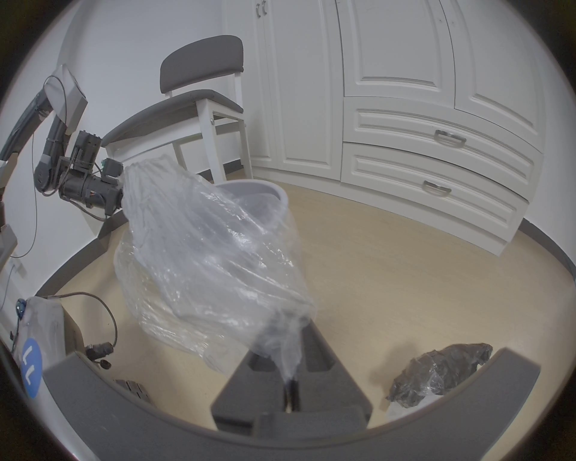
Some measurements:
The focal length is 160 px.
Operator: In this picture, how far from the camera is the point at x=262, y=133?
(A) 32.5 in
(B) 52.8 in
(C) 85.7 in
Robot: A
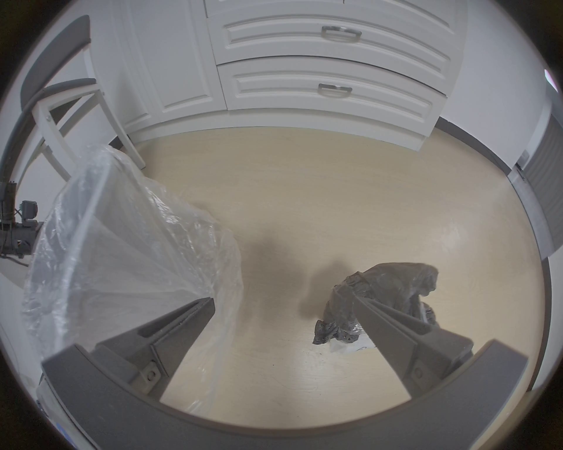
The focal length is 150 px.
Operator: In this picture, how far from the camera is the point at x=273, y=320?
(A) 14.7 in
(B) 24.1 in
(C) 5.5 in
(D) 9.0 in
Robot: D
